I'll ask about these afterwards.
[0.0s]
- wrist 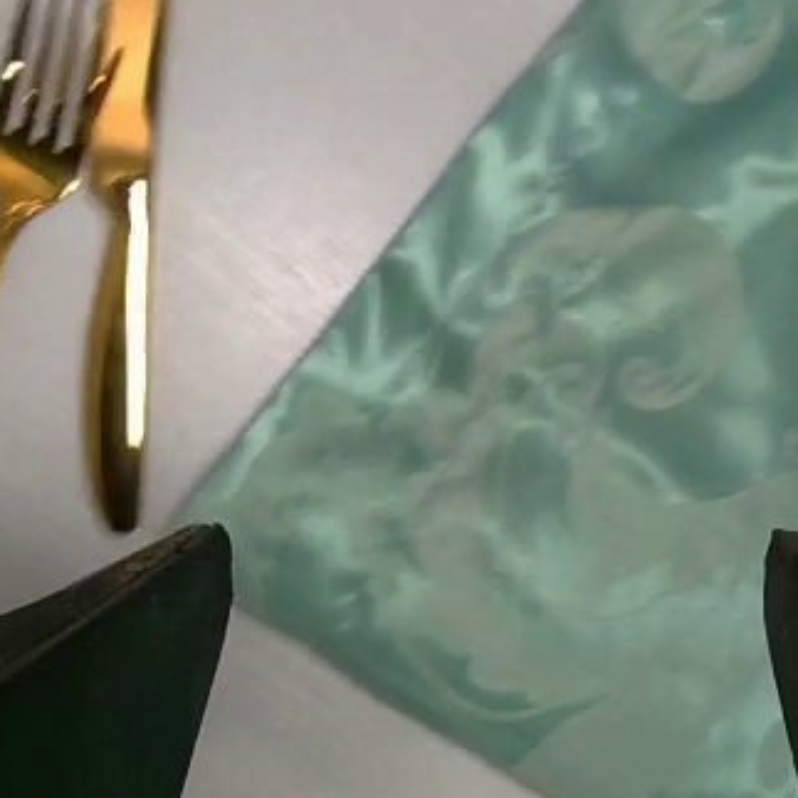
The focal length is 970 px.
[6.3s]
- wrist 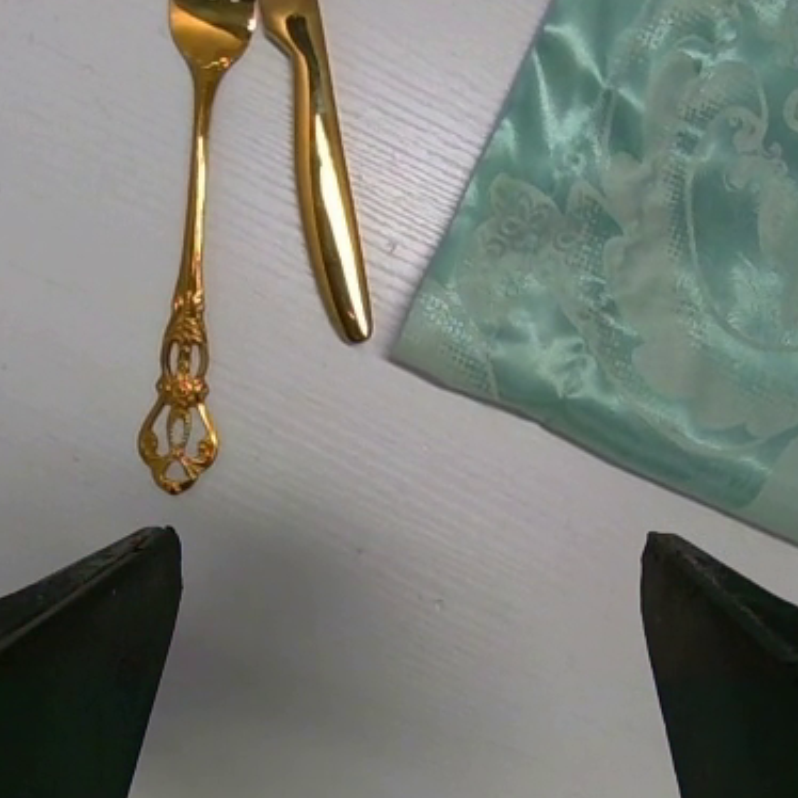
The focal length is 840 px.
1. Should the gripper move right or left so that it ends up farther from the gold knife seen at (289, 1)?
Right.
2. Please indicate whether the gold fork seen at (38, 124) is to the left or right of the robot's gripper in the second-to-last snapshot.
Left.
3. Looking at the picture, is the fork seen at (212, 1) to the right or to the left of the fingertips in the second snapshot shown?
Left.
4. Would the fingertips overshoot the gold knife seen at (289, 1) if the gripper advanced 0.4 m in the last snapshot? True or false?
True.
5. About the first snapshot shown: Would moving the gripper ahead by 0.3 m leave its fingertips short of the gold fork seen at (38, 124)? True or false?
False.
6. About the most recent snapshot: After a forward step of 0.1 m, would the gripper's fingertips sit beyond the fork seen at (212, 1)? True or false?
False.
